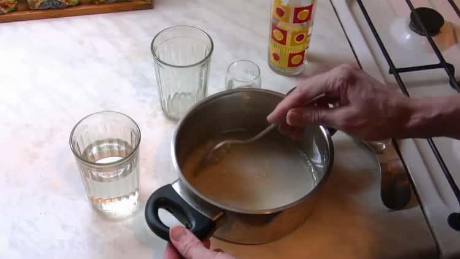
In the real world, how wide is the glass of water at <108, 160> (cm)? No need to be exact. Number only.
7
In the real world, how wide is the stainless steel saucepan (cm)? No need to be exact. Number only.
16
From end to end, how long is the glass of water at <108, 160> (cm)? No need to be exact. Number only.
11
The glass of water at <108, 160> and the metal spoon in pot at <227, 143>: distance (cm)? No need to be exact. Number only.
14
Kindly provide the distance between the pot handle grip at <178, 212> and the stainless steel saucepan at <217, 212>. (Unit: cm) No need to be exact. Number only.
5
